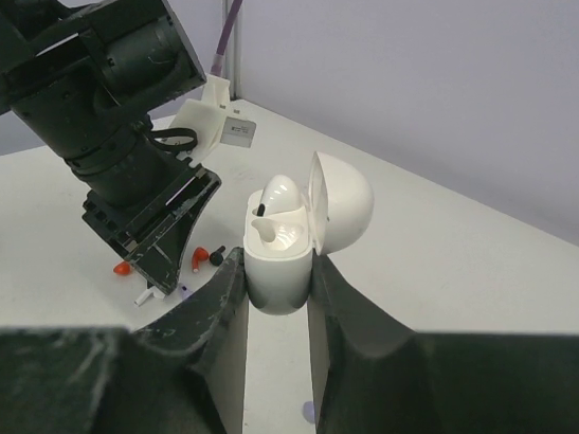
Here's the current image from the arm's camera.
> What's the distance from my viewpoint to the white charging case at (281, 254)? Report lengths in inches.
4.6 in, roughly.
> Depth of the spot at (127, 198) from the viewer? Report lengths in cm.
About 30.8 cm.
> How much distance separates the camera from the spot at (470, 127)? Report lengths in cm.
About 60.4 cm.
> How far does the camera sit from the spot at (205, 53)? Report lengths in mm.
It's roughly 868 mm from the lens.
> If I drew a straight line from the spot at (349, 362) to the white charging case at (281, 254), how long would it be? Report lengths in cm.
5.6 cm
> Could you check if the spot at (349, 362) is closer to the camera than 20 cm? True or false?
True
